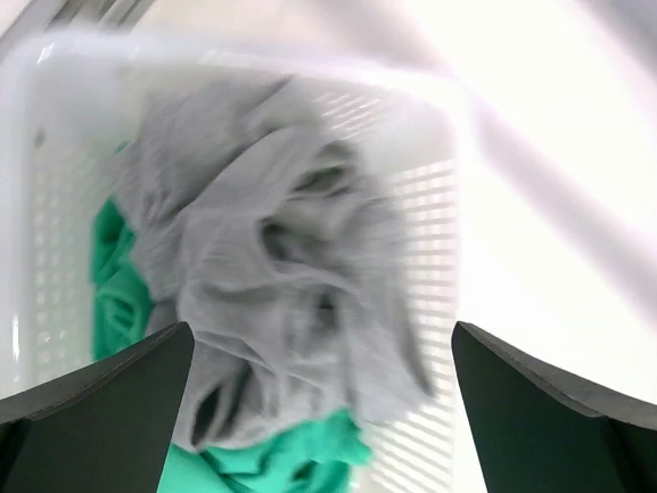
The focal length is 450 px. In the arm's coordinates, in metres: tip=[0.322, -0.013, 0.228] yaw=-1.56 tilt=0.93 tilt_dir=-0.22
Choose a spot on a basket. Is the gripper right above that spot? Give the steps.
Basket: at (22, 228)
Spot straight below the gripper: (284, 318)
Error right in the image ≈ -0.124 m
Error up in the image ≈ 0.045 m
Image right, in the arm's axes = (cos(yaw), sin(yaw)) = (cos(-1.56), sin(-1.56)) = (0.011, -1.000)
Image up, in the arm's axes = (-sin(yaw), cos(yaw)) = (1.000, 0.011)
Move = error right × image right + error up × image up = -0.124 × (0.011, -1.000) + 0.045 × (1.000, 0.011) = (0.044, 0.124) m
New position = tip + move = (0.322, -0.013) + (0.044, 0.124) = (0.366, 0.111) m
Length of the move = √(0.044² + 0.124²) = 0.132 m
Lined up (within 0.02 m)? 0.132 ≥ 0.02, so no
